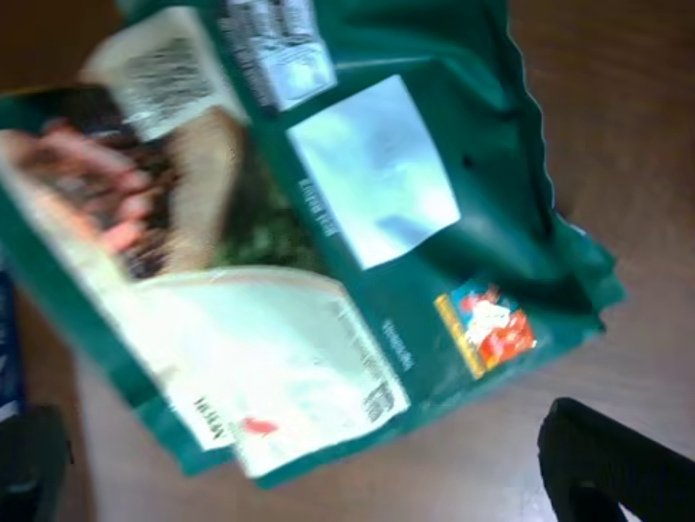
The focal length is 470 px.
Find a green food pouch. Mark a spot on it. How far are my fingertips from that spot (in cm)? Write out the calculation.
Where the fingertips would meet: at (311, 428), depth ≈ 9.5 cm
Green food pouch: at (261, 202), depth ≈ 16.8 cm
Forward = object depth − fingertip depth = 16.8 − 9.5 = 7.3 cm
Right of the fingertips ≈ -1.9 cm
Down from the fingertips ≈ -5.5 cm
Distance = √(forward² + right² + down²) = √(7.3² + (-1.9)² + (-5.5)²) = 9.3 cm
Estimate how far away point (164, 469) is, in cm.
28.1
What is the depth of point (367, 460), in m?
0.28
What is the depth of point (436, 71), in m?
0.17
